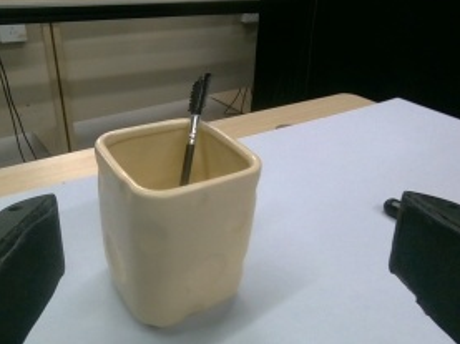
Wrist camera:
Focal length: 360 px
To grasp the cup at [176, 228], the gripper must open about 95 millimetres.
